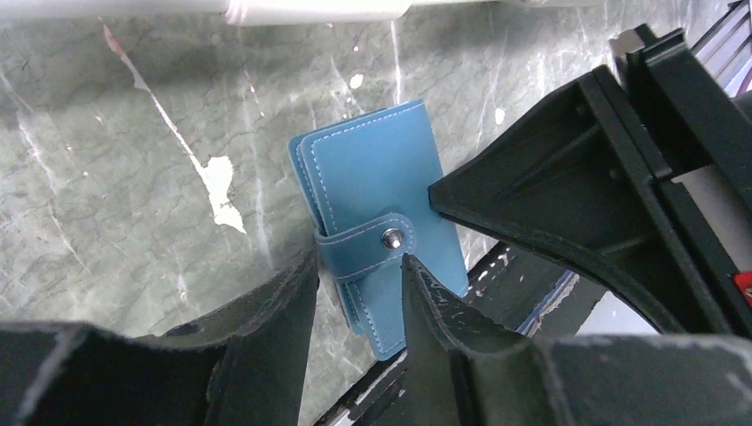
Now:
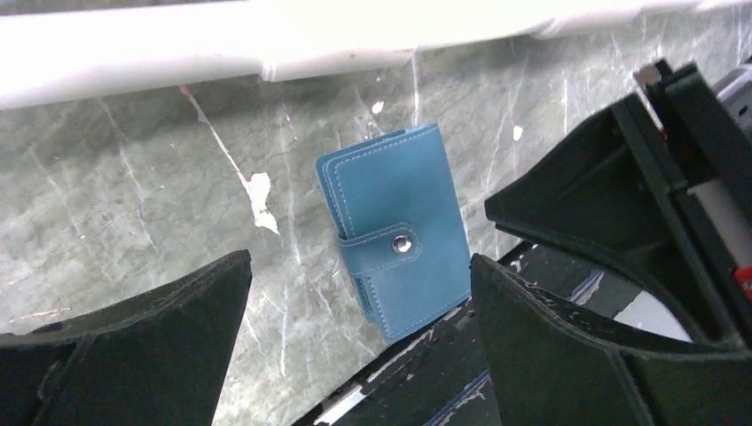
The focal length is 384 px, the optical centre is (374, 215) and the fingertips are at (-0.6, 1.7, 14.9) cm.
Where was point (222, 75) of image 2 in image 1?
[166, 8]
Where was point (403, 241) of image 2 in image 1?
[395, 235]
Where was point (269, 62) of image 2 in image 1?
[236, 1]
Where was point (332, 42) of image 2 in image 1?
out of view
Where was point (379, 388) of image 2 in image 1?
[369, 410]
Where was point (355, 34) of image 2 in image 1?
out of view
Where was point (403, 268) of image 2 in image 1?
[394, 268]
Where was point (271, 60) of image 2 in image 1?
out of view
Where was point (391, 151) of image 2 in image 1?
[379, 127]
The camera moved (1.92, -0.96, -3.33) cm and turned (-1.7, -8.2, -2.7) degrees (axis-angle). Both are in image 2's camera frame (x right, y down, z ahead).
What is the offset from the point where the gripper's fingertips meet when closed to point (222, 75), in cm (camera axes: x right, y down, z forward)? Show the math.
Same point in image 1: (166, 8)
Lens distortion: small
Without the rotation = (166, 8) rotated by (1.7, 8.2, 2.7) degrees = (239, -1)
Parallax in y = -1 - 75 = -76 px
Pixels from centre = -1 - 215 = -216 px
Depth = (focal length * move down - pixels from centre * move ahead) / parallax = (384 * (-0.96) - (-216) * (-3.33)) / (-76) = (-368.64 - 719.28) / (-76) = -1087.92 / (-76) = 14.3 cm
Right of the camera = (x - centre x) * depth / focal length = (222 - 374) * 14.3 / 384 = -5.7 cm
Down from the camera = (y - centre y) * depth / focal length = (75 - 215) * 14.3 / 384 = -5.2 cm
Offset = (right, down, depth) - fingertips = (-5.7, -5.2, 14.3) - (-0.6, 1.7, 14.9) = (-5.1, -6.9, -0.6) cm
Would the fingertips close on that exact spot? no
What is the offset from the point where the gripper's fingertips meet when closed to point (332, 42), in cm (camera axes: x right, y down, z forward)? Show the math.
Same point in image 1: out of view, so can't triangulate
Estimated depth ~ 14.3 cm
Right of the camera = (x - centre x) * depth / focal length = (332 - 374) * 14.3 / 384 = -1.6 cm
Down from the camera = (y - centre y) * depth / focal length = (42 - 215) * 14.3 / 384 = -6.4 cm
Offset = (right, down, depth) - fingertips = (-1.6, -6.4, 14.3) - (-0.6, 1.7, 14.9) = (-1.0, -8.1, -0.6) cm
Would the fingertips close on that exact spot? no
